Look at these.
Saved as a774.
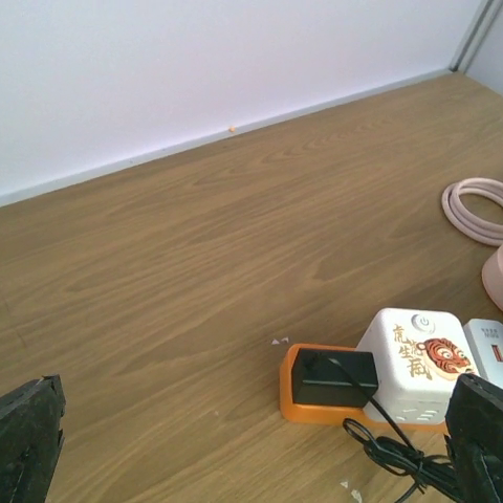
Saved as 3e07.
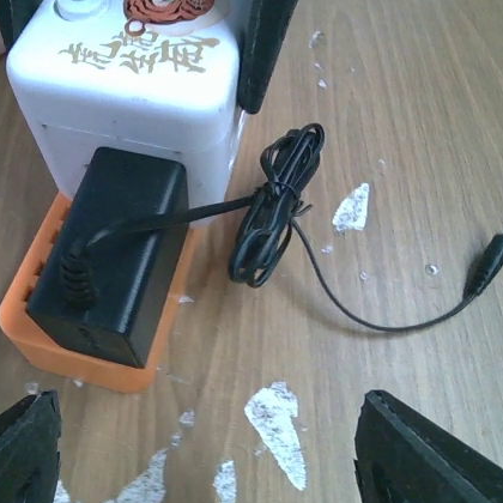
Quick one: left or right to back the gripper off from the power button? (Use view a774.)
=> Left
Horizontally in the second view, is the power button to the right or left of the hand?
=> Left
